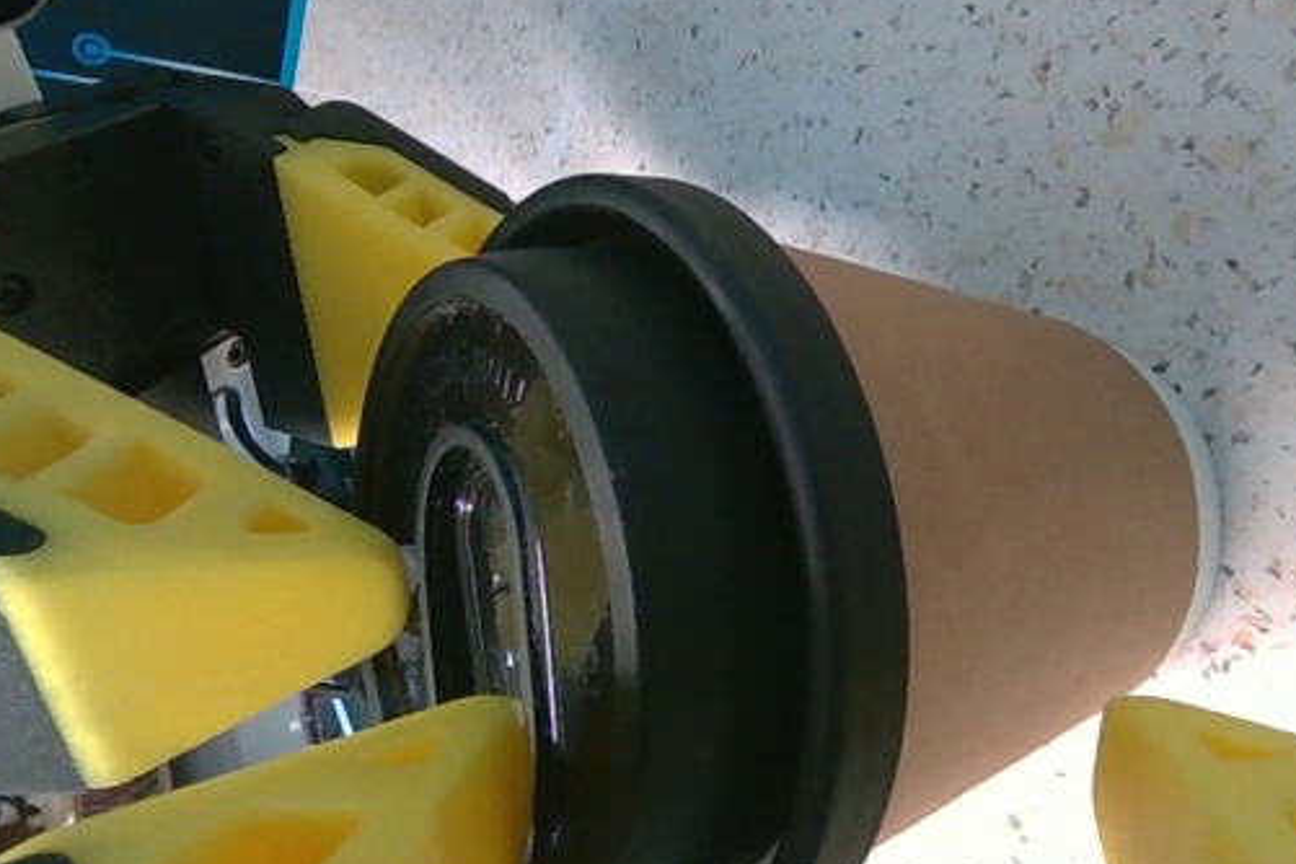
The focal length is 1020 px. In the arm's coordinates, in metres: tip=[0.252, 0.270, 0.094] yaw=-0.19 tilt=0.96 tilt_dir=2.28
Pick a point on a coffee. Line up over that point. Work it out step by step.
Coffee: at (1004, 516)
Going straight down, the gripper lands at: (815, 746)
Offset right in the image ~ 0.008 m
Offset up in the image ~ 0.021 m
Image right, in the arm's axes = (cos(yaw), sin(yaw)) = (cos(-0.19), sin(-0.19)) = (0.982, -0.189)
Image up, in the arm's axes = (-sin(yaw), cos(yaw)) = (0.189, 0.982)
Move = offset right * image right + offset up * image up = 0.008 * (0.982, -0.189) + 0.021 * (0.189, 0.982) = (0.012, 0.019) m
Goal = tip + move = (0.252, 0.270) + (0.012, 0.019) = (0.264, 0.289) m
Length of the move = sqrt(0.012**2 + 0.019**2) = 0.022 m
Lined up to begin with (within 0.02 m)? 0.022 >= 0.02, so no
